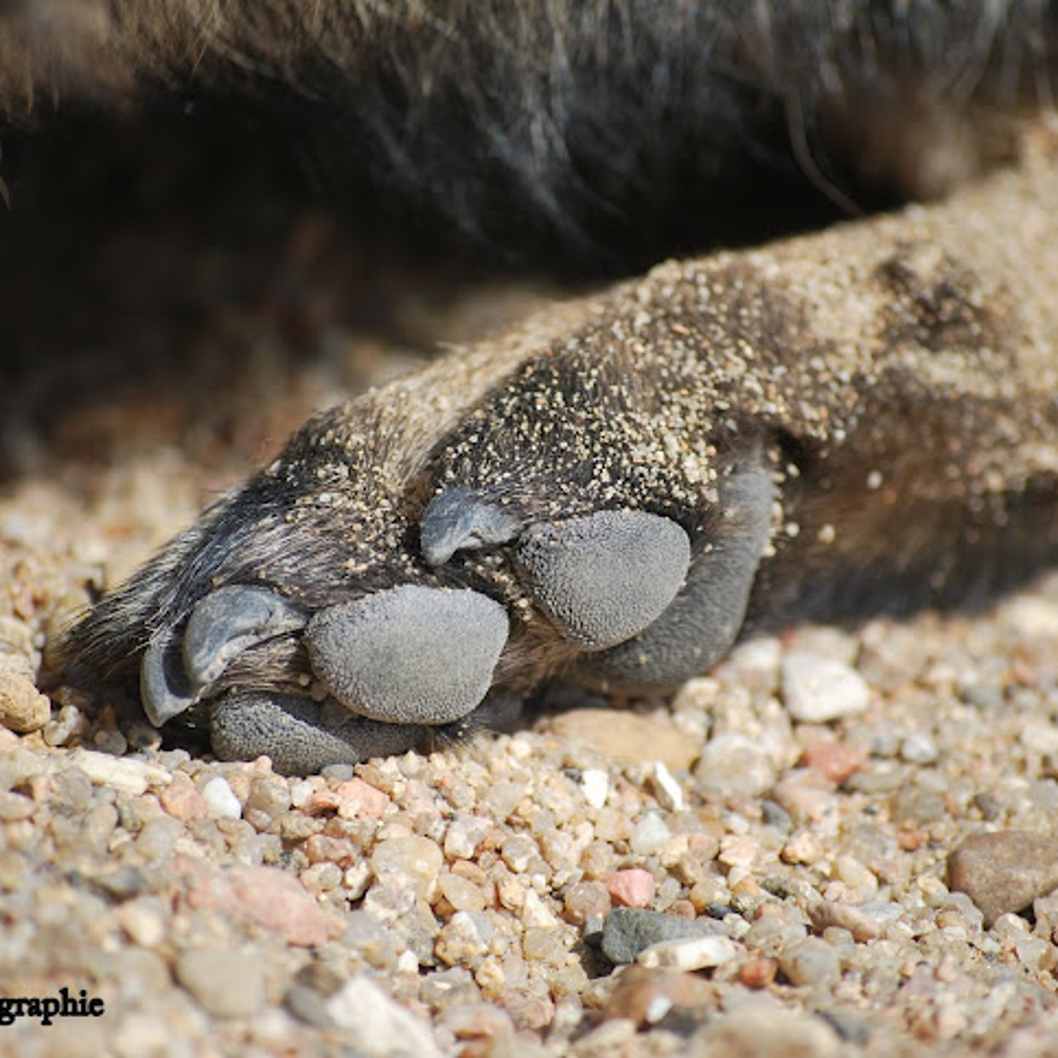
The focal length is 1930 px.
[INFO] the gray stone @ (647, 932) long side (cm): 1.2
[INFO] real length of the white pebble @ (119, 772) (cm): 1.0
